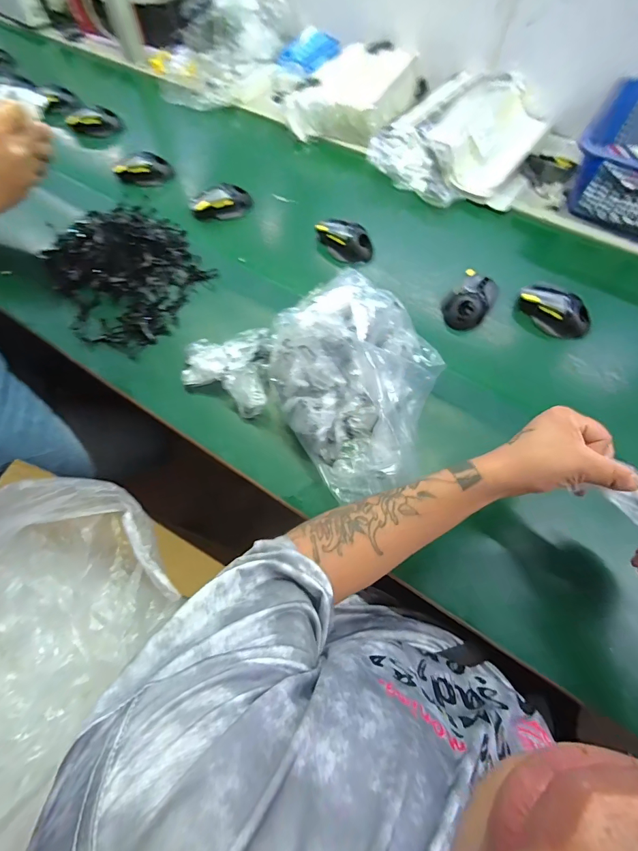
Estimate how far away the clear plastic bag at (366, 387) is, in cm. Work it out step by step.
Opposite edges: (295, 305), (412, 479)
Actual span: about 28.1 cm
Apparent span = sqrt((412 - 295)^2 + (479 - 305)^2) = 210 px
Focal length: about 380 px
Depth = focal length * actual span / apparent span = 380 * 28.1 / 210 = 50.8 cm
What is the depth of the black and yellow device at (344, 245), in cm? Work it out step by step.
Opposite edges: (316, 235), (373, 248)
Actual span: about 10.5 cm
Apparent span = sqrt((373 - 316)^2 + (248 - 235)^2) = 58 px
Depth = focal length * actual span / apparent span = 380 * 10.5 / 58 = 68.8 cm
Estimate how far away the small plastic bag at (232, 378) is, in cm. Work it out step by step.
Opposite edges: (247, 330), (247, 420)
Actual span: about 13.5 cm
Apparent span = 420 - 330 = 90 px
Depth = focal length * actual span / apparent span = 380 * 13.5 / 90 = 57.0 cm
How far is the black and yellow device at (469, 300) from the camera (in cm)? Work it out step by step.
Opposite edges: (489, 277), (448, 328)
Actual span: about 10.7 cm
Apparent span = sqrt((489 - 448)^2 + (328 - 277)^2) = 65 px
Depth = focal length * actual span / apparent span = 380 * 10.7 / 65 = 62.6 cm
